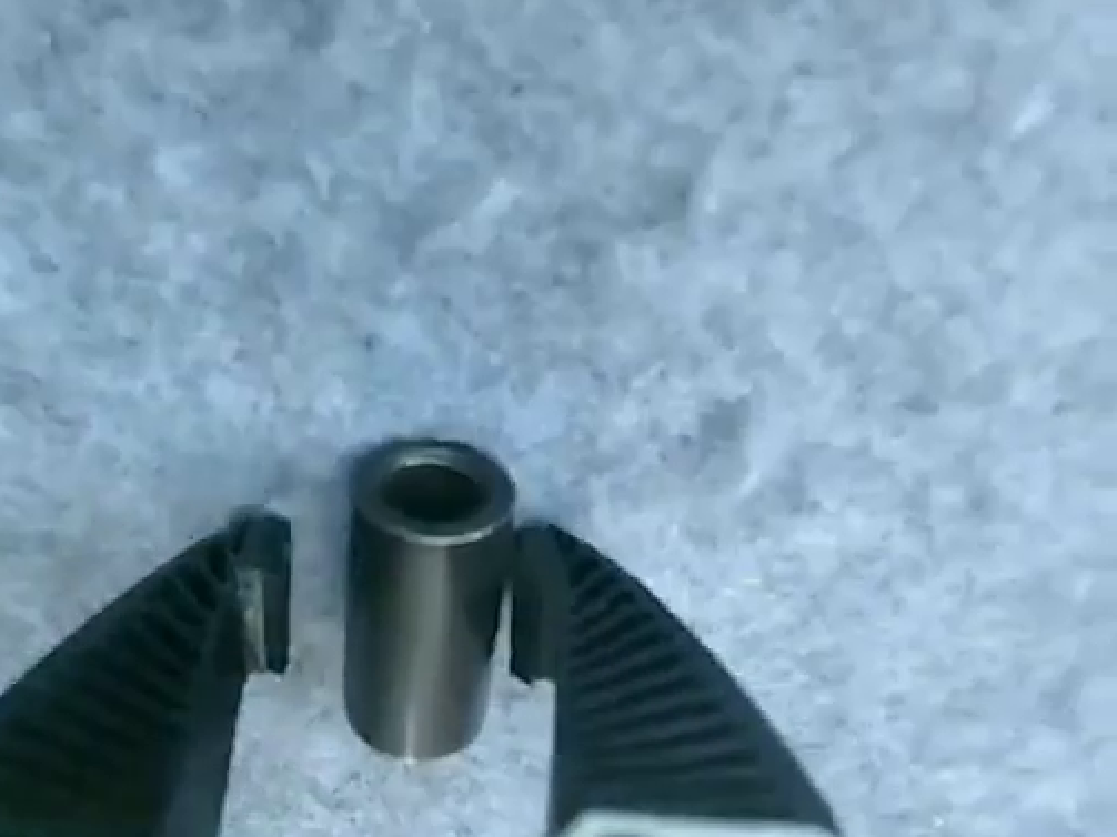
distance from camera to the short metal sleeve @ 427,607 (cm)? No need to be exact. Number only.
11
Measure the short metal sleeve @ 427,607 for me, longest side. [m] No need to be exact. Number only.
0.04
